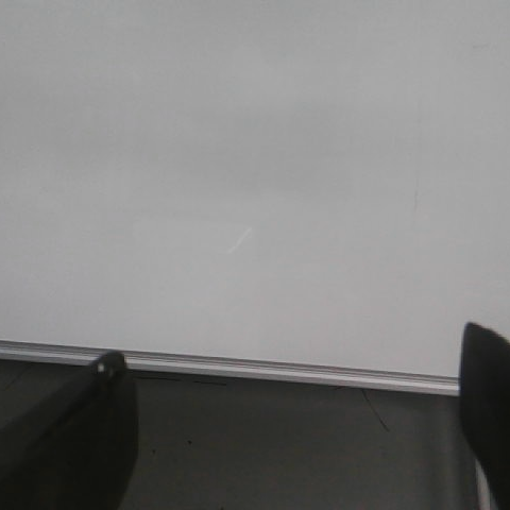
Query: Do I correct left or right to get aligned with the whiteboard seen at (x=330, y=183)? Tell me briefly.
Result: Right!
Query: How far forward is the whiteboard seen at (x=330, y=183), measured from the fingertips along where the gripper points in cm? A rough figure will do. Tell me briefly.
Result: Close to 22 cm.
